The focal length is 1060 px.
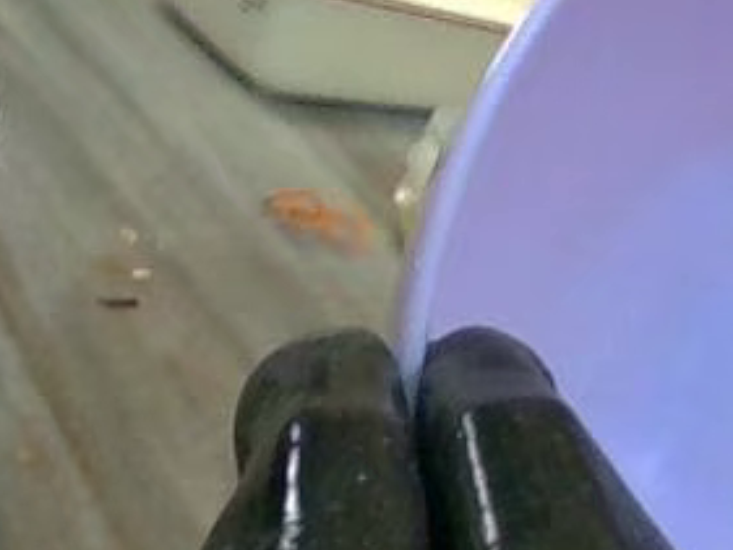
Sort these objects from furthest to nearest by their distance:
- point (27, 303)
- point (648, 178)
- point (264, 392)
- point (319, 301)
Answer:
point (319, 301) > point (27, 303) > point (648, 178) > point (264, 392)

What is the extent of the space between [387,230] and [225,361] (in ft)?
0.389

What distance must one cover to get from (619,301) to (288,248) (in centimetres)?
20.7

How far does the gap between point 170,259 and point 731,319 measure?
0.188 meters

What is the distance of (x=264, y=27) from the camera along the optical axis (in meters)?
0.416

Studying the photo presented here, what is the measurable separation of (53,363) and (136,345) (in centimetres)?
2.3

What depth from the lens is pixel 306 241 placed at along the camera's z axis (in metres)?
0.333

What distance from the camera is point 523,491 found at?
0.218 ft

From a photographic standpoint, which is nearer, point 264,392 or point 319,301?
point 264,392

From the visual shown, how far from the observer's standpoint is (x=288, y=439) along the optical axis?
70mm

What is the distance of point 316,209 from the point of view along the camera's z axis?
13.99 inches

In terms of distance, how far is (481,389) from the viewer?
0.078 m

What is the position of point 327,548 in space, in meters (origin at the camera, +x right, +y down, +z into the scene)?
(-0.002, 0.016, 0.061)

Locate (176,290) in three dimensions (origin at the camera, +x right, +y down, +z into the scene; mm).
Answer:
(-50, 4, 279)

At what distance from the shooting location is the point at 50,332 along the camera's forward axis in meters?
0.243

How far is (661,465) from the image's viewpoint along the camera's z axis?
12.9 cm

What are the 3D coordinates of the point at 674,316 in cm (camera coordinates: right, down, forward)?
(3.7, 0.5, 12.8)

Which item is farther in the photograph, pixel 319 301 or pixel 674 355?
pixel 319 301

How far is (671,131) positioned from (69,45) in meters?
0.302

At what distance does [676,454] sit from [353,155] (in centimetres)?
29.1

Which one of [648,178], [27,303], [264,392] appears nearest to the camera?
[264,392]

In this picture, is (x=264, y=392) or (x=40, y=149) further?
(x=40, y=149)

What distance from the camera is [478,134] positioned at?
3.50 inches
